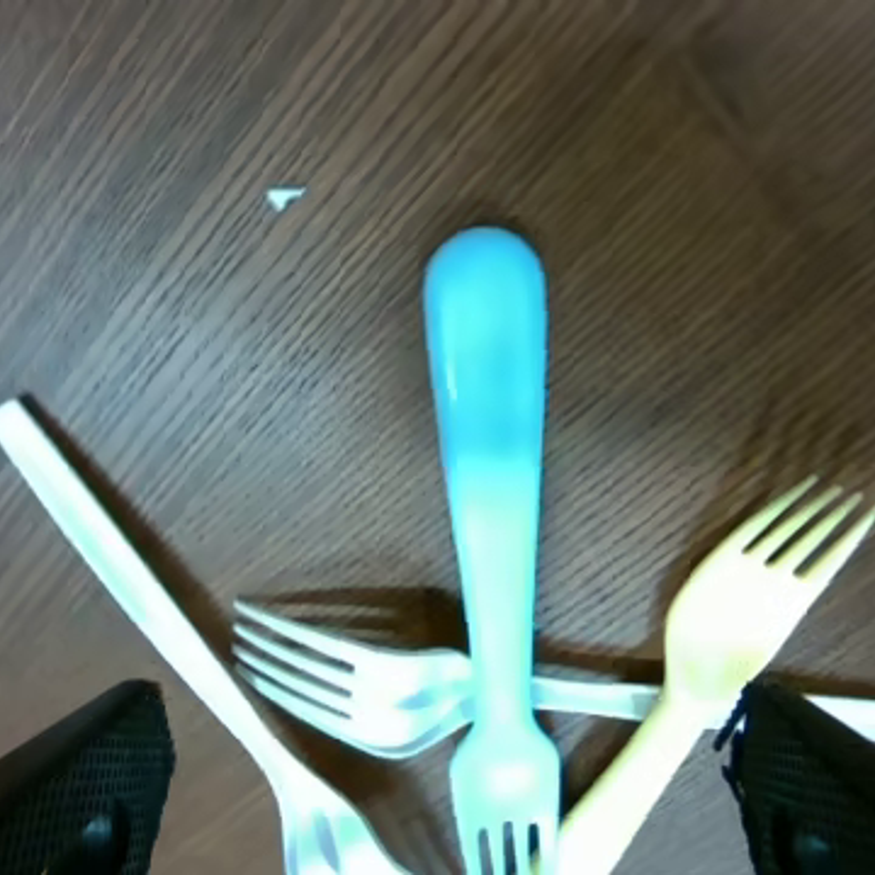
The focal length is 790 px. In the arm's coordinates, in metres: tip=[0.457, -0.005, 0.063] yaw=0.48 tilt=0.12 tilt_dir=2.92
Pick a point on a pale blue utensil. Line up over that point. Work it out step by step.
Pale blue utensil: at (487, 438)
Where the gripper would land: (483, 496)
Gap right in the picture ~ -0.001 m
Gap up in the picture ~ 0.012 m
Picture right, in the arm's axes = (cos(yaw), sin(yaw)) = (cos(0.48), sin(0.48)) = (0.887, 0.462)
Picture up, in the arm's axes = (-sin(yaw), cos(yaw)) = (-0.462, 0.887)
Move = gap right * picture right + gap up * picture up = -0.001 * (0.887, 0.462) + 0.012 * (-0.462, 0.887) = (-0.006, 0.010) m
New position = tip + move = (0.457, -0.005) + (-0.006, 0.010) = (0.451, 0.005) m
Distance to move = sqrt((-0.006)**2 + 0.010**2) = 0.012 m
Lined up to begin with (within 0.02 m)? 0.012 < 0.02, so yes
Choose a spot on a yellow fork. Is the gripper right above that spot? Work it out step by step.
Yellow fork: at (761, 596)
Where the gripper would land: (483, 496)
Gap right in the picture ~ 0.056 m
Gap up in the picture ~ -0.022 m
Picture right, in the arm's axes = (cos(yaw), sin(yaw)) = (cos(0.48), sin(0.48)) = (0.887, 0.462)
Picture up, in the arm's axes = (-sin(yaw), cos(yaw)) = (-0.462, 0.887)
Move = gap right * picture right + gap up * picture up = 0.056 * (0.887, 0.462) + (-0.022) * (-0.462, 0.887) = (0.060, 0.006) m
New position = tip + move = (0.457, -0.005) + (0.060, 0.006) = (0.517, 0.001) m
Distance to move = sqrt(0.060**2 + 0.006**2) = 0.060 m
Lined up (within 0.02 m)? 0.060 >= 0.02, so no
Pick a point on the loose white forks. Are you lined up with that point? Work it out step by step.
Loose white forks: at (339, 681)
Where the gripper would land: (483, 496)
Gap right in the picture ~ -0.031 m
Gap up in the picture ~ -0.044 m
Picture right, in the arm's axes = (cos(yaw), sin(yaw)) = (cos(0.48), sin(0.48)) = (0.887, 0.462)
Picture up, in the arm's axes = (-sin(yaw), cos(yaw)) = (-0.462, 0.887)
Move = gap right * picture right + gap up * picture up = -0.031 * (0.887, 0.462) + (-0.044) * (-0.462, 0.887) = (-0.007, -0.053) m
New position = tip + move = (0.457, -0.005) + (-0.007, -0.053) = (0.450, -0.058) m
Distance to move = sqrt((-0.007)**2 + (-0.053)**2) = 0.053 m
Lined up (within 0.02 m)? 0.053 >= 0.02, so no
